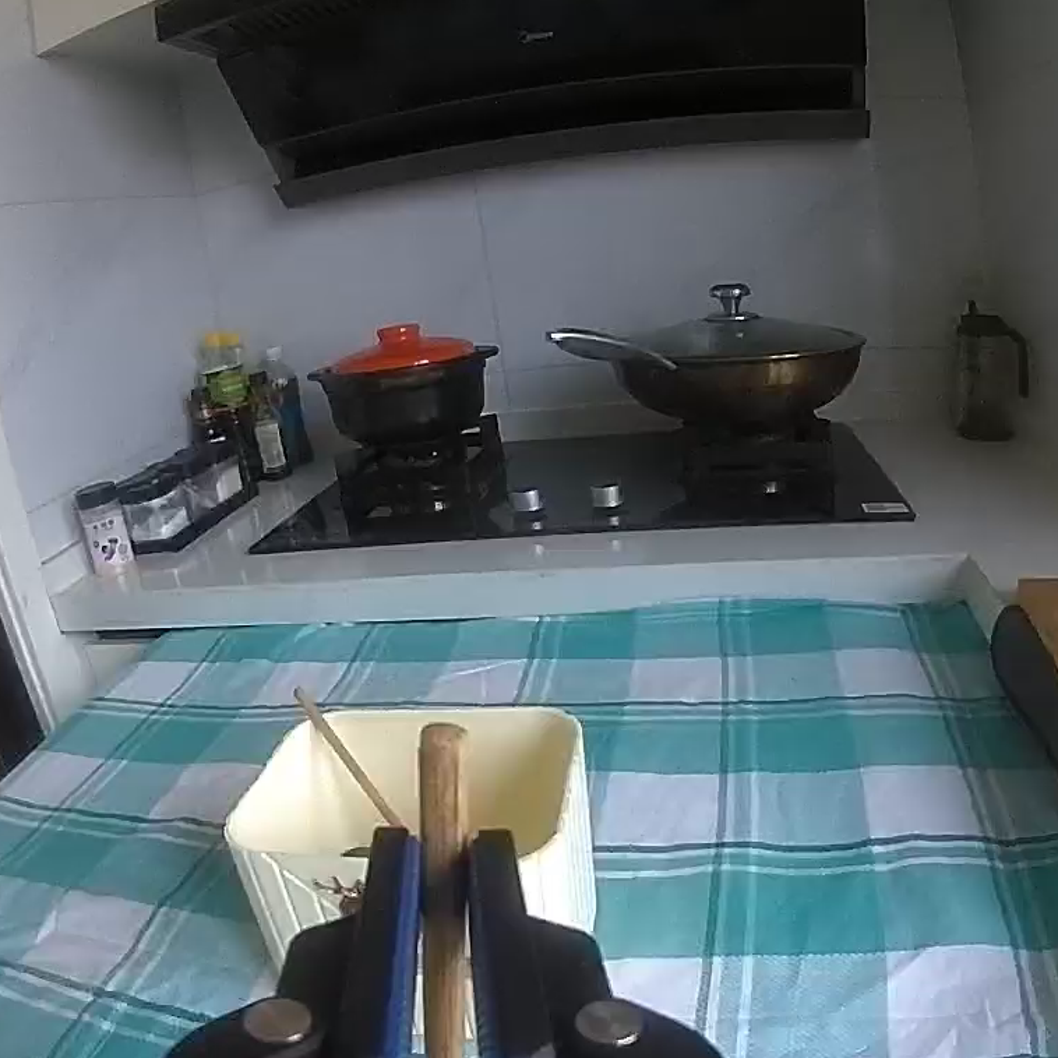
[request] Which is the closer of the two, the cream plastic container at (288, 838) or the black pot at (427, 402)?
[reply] cream plastic container
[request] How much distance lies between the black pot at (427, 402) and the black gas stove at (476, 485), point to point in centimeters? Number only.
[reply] 12.2
